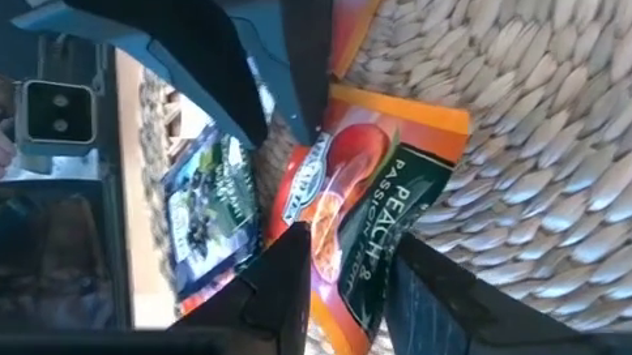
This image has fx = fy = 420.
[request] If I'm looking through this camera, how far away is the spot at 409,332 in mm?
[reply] 91
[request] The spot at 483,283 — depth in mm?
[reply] 72
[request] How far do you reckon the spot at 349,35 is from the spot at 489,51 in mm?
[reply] 45
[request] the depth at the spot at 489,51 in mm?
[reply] 102
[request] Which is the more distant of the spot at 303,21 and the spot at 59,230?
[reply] spot at 59,230
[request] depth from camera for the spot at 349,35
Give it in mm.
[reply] 132
